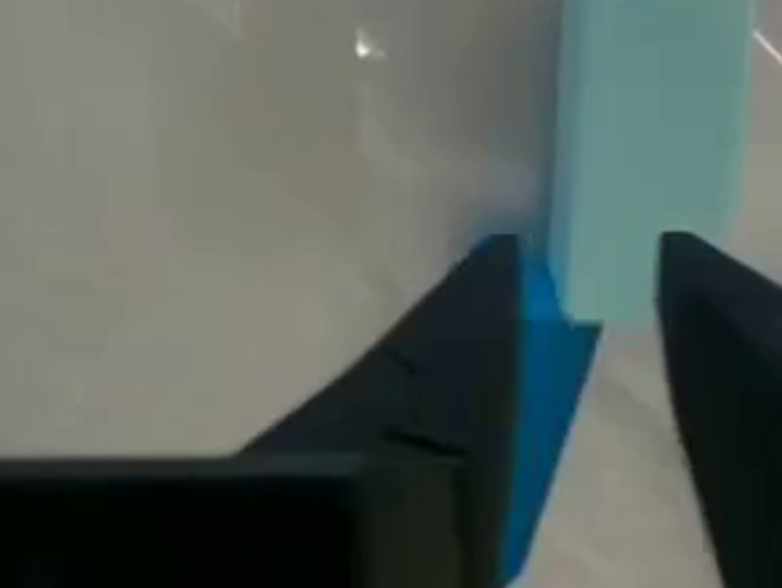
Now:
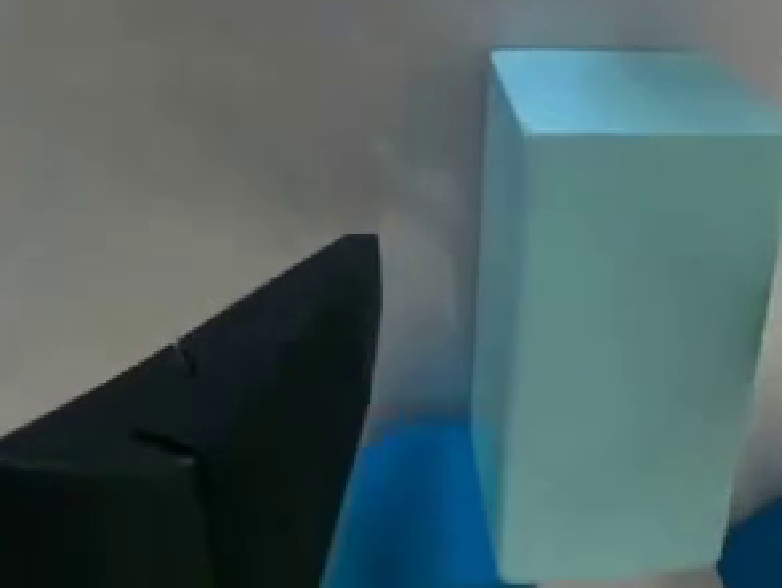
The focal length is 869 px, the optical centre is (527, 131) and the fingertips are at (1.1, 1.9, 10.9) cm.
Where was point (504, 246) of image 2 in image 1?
[580, 91]
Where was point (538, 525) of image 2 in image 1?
[605, 278]
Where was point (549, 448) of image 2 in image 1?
[612, 218]
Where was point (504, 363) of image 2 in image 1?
[571, 158]
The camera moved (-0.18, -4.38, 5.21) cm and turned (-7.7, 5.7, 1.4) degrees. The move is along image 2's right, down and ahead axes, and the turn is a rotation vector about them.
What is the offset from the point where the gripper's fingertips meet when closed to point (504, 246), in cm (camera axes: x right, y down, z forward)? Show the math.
In image 1: (580, 91)
Lens distortion: small
With the camera's turn undone = (580, 91) rotated by (7.7, -5.7, -1.4) degrees = (491, -28)
Disparity in y = -28 - 246 = -274 px
Pixels from centre = -28 - 131 = -159 px
Depth = (focal length * move down - pixels from centre * move ahead) / disparity = (869 * (-4.38) - (-159) * 5.21) / (-274) = (-3806.22 - (-828.39)) / (-274) = -2977.83 / (-274) = 10.9 cm
Right of the camera = (x - centre x) * depth / focal length = (504 - 527) * 10.9 / 869 = -0.3 cm
Down from the camera = (y - centre y) * depth / focal length = (246 - 131) * 10.9 / 869 = 1.4 cm
From the fingertips = (right, down, depth) - fingertips = (-0.3, 1.4, 10.9) - (1.1, 1.9, 10.9) = (-1.4, -0.5, 0.0) cm
Between the fingers? yes
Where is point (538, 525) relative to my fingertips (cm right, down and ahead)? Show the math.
In image 1: (605, 278)
Lens distortion: small
With the camera's turn undone = (605, 278) rotated by (7.7, -5.7, -1.4) degrees = (520, 159)
Disparity in y = 159 - 525 = -366 px
Pixels from centre = 159 - 131 = 28 px
Depth = (focal length * move down - pixels from centre * move ahead) / disparity = (869 * (-4.38) - 28 * 5.21) / (-366) = (-3806.22 - 145.88) / (-366) = -3952.1 / (-366) = 10.8 cm
Right of the camera = (x - centre x) * depth / focal length = (538 - 527) * 10.8 / 869 = 0.1 cm
Down from the camera = (y - centre y) * depth / focal length = (525 - 131) * 10.8 / 869 = 4.9 cm
From the fingertips = (right, down, depth) - fingertips = (0.1, 4.9, 10.8) - (1.1, 1.9, 10.9) = (-1.0, 3.0, -0.1) cm
Between the fingers? no
